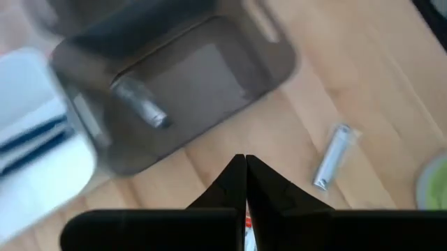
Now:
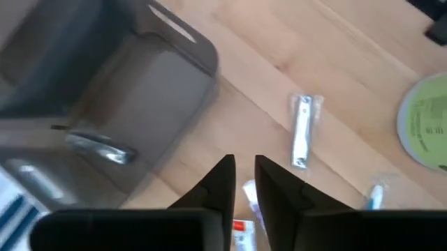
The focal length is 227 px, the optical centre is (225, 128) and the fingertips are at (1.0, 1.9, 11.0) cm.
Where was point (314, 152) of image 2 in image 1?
[335, 179]
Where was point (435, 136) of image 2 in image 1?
out of view
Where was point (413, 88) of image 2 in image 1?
[443, 155]
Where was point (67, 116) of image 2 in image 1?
[119, 62]
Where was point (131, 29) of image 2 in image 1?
[212, 8]
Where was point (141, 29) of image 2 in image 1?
[220, 11]
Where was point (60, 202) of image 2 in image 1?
[98, 139]
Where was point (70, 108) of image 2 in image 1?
[125, 56]
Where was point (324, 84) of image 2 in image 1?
[364, 121]
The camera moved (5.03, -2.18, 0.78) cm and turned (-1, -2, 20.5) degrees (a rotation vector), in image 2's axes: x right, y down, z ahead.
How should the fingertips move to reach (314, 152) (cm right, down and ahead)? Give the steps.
In image 1: (335, 179)
Lens distortion: small
With the camera's turn undone = (335, 179) rotated by (1, 2, -20.5) degrees = (355, 132)
Shift in x = 355 - 314 = 41 px
Pixels from centre = 355 - 225 = 130 px
Depth = (focal length * move right - pixels from centre * move ahead) / shift = (227 * 5.03 - 130 * 0.78) / 41 = (1141.81 - 101.4) / 41 = 1040.41 / 41 = 25.4 cm
Right of the camera = (x - centre x) * depth / focal length = (314 - 225) * 25.4 / 227 = 10.0 cm
Down from the camera = (y - centre y) * depth / focal length = (152 - 128) * 25.4 / 227 = 2.7 cm
Offset = (right, down, depth) - fingertips = (10.0, 2.7, 25.4) - (1.0, 1.9, 11.0) = (9.0, 0.8, 14.4) cm
Would the fingertips close on that exact spot? no
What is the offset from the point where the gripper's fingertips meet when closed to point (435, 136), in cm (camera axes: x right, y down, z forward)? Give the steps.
In image 1: out of view, so can't triangulate
Depth by eye: about 19.2 cm
Right of the camera: about 18.0 cm
Down from the camera: about 0.7 cm
Offset = (right, down, depth) - fingertips = (18.0, 0.7, 19.2) - (1.0, 1.9, 11.0) = (17.0, -1.2, 8.2) cm
Would the fingertips close on that exact spot? no
